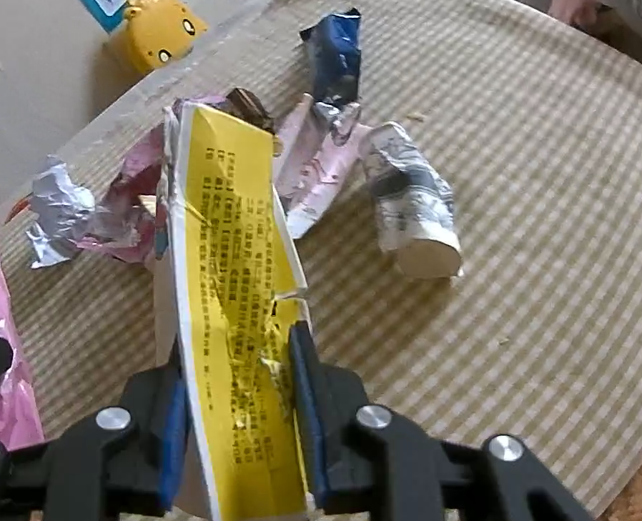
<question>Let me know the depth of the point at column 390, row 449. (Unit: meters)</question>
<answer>0.073</answer>
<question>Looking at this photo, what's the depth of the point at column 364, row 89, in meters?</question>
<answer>0.321</answer>
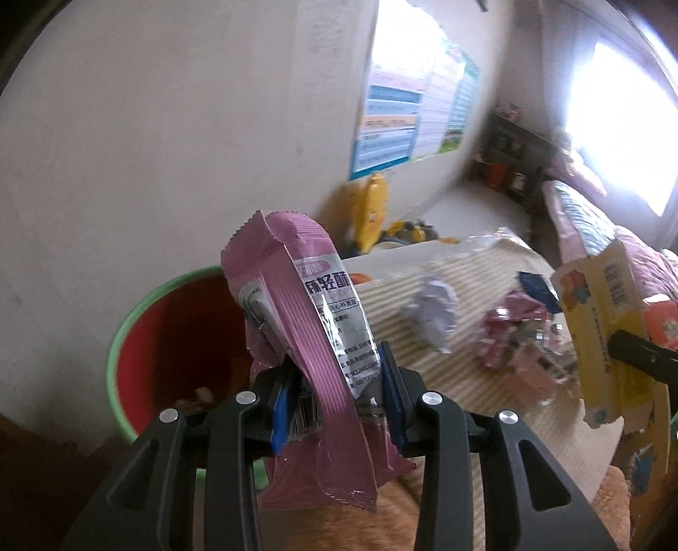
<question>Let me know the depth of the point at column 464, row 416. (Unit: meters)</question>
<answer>0.066</answer>
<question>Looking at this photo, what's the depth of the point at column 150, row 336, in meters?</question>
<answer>0.258</answer>
